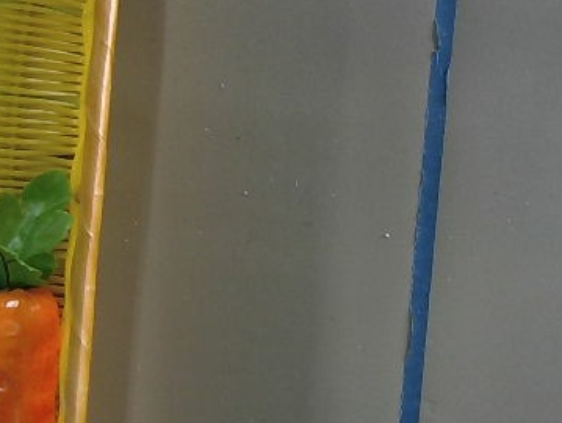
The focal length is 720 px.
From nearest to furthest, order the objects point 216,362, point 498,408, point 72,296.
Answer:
point 72,296, point 498,408, point 216,362

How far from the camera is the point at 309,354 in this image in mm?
384

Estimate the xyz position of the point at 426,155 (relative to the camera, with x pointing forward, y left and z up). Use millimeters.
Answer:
(367, -75, 29)

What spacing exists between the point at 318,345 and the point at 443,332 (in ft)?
0.217

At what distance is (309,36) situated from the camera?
0.374m

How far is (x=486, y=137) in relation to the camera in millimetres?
361

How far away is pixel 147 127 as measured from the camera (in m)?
0.392

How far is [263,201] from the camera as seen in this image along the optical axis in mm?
383

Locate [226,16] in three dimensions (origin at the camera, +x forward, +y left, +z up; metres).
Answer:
(0.381, 0.028, 0.102)

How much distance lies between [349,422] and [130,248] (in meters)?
0.149

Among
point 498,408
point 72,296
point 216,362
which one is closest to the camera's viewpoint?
point 72,296

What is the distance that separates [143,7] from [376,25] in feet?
0.404

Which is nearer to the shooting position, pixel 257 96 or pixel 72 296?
pixel 72 296

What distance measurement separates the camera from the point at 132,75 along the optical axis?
0.391 m

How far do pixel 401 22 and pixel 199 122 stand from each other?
0.117 m

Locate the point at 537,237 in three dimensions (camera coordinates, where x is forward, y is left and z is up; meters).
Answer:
(0.359, -0.131, -0.013)

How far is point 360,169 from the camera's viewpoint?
37.3 cm

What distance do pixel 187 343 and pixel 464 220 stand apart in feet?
0.528

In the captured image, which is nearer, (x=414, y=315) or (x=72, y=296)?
(x=72, y=296)

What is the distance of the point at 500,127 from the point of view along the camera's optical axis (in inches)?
14.14

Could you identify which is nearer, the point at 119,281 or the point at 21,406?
the point at 21,406

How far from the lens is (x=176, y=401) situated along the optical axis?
0.398 metres

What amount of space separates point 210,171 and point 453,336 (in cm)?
15.3
